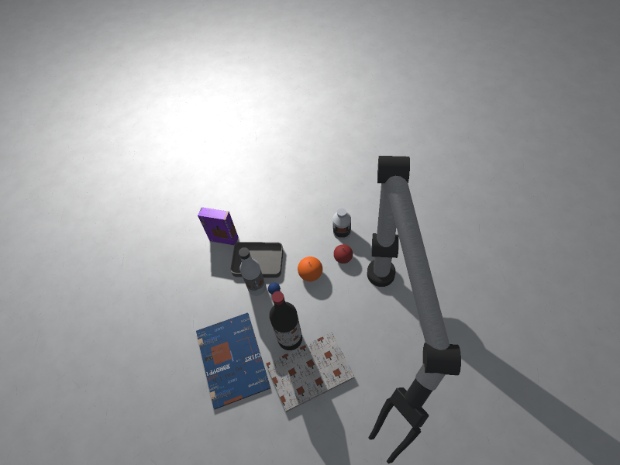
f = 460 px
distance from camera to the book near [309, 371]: 133 centimeters
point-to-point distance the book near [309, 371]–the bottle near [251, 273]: 33 centimeters
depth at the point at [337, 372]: 132 centimeters
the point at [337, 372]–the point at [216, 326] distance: 40 centimeters
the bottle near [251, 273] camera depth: 136 centimeters
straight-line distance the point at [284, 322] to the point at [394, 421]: 41 centimeters
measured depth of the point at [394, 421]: 125 centimeters
